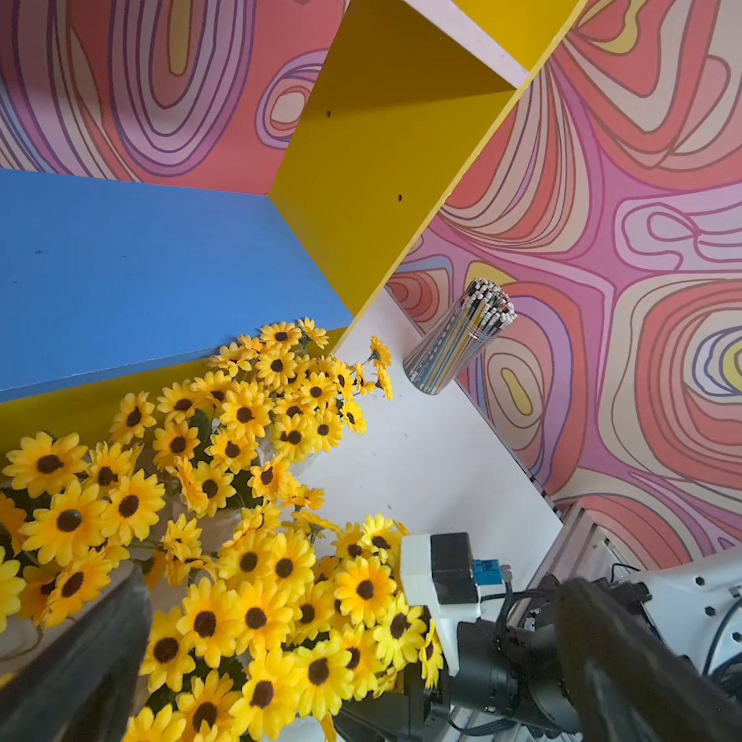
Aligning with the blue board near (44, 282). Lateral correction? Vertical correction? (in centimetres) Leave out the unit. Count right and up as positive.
(-21.8, +0.4)
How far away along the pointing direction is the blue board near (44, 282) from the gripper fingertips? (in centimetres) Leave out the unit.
22.8
